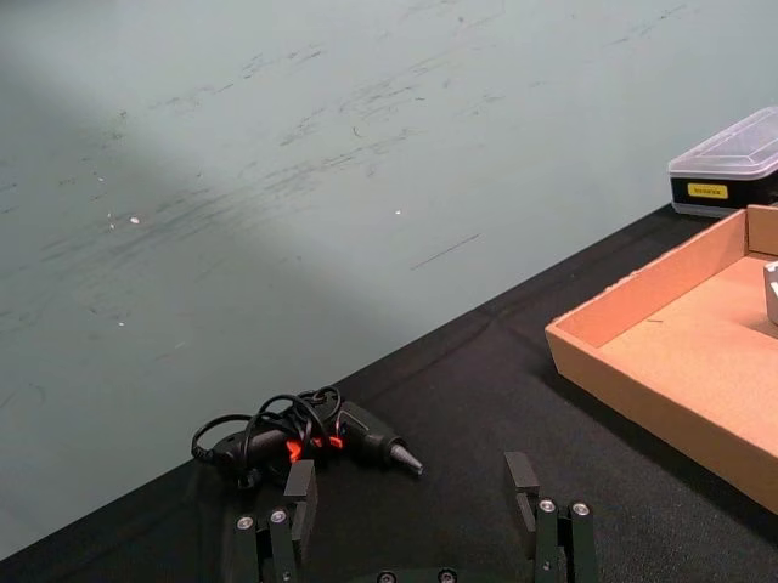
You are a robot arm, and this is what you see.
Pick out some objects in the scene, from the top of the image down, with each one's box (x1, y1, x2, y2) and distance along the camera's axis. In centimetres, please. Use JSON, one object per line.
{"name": "gray metal object", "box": [672, 202, 739, 219], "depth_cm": 45.2}
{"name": "cardboard box", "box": [546, 206, 778, 514], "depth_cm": 31.2}

